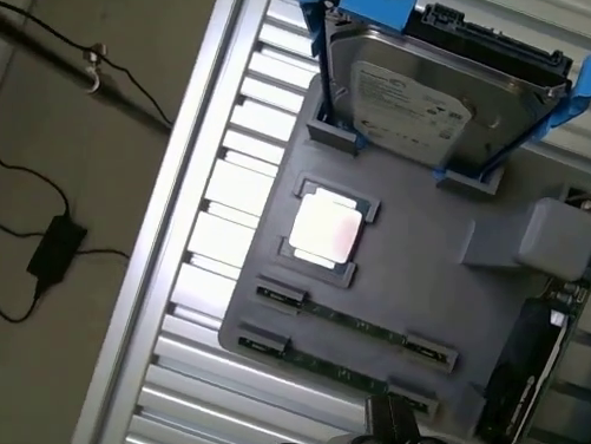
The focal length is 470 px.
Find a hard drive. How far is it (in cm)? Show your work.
Position in the image: (428, 100)
Opposite edges: (325, 42), (539, 127)
Apparent size = sqrt((539 - 325)^2 + (127 - 42)^2) = 230 px
True size: about 10.1 cm
Depth = focal length * true size / apparent size = 470 * 10.1 / 230 = 20.6 cm
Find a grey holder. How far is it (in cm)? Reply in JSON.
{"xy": [446, 245], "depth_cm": 32.8}
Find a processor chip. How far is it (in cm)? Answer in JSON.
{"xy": [324, 229], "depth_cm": 31.4}
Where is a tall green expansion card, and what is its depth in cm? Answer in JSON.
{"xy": [529, 356], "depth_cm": 26.3}
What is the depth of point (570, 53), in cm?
32.9
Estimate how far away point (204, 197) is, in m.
0.34
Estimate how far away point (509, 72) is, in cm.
17.7
